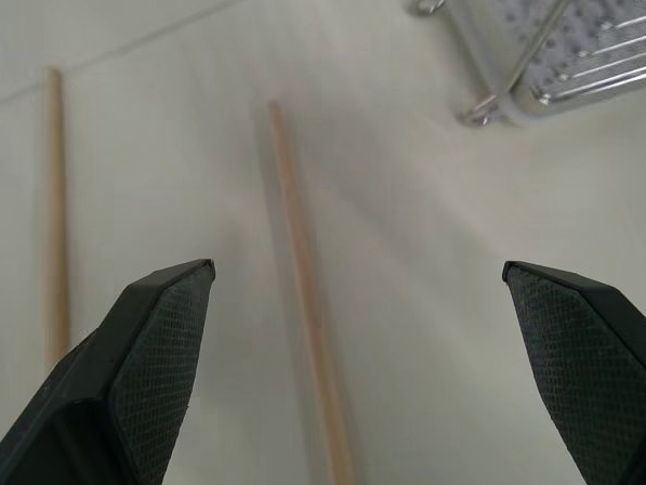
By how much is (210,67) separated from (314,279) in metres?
0.095

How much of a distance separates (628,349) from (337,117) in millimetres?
123

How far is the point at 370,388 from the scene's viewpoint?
0.131m

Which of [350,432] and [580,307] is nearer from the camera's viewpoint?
[580,307]

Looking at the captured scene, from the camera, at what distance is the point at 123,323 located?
0.220 ft

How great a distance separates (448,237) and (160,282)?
0.325 feet

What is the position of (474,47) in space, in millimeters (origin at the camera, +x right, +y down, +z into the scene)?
(56, -72, 157)

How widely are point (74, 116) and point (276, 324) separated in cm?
11.1

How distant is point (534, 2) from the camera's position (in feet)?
0.466

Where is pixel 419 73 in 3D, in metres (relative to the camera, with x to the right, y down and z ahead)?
(0.037, -0.066, 0.165)

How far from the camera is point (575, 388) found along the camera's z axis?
75 millimetres

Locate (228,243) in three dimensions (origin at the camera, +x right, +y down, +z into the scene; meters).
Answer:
(-0.032, 0.000, 0.146)

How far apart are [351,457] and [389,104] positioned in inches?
4.81

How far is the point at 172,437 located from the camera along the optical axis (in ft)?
0.246

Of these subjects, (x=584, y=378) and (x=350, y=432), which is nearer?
(x=584, y=378)

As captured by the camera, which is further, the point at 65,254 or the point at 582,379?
the point at 65,254

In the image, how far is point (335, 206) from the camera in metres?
0.150

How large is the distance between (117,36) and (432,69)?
127 mm

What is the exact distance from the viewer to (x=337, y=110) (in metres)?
0.161

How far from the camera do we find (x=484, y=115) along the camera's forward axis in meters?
0.159

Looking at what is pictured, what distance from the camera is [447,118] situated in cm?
15.9
